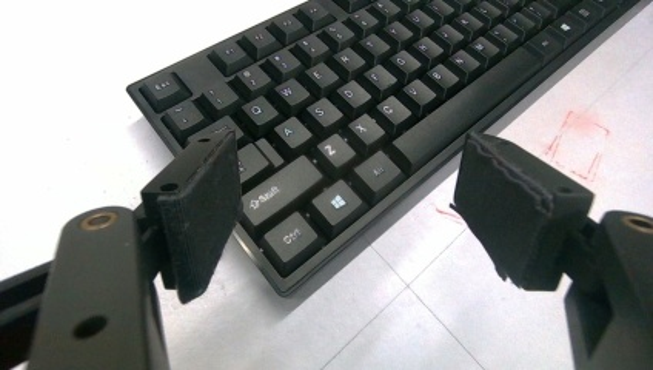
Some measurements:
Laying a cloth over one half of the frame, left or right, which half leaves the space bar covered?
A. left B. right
B
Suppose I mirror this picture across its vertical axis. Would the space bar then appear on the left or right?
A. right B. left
B
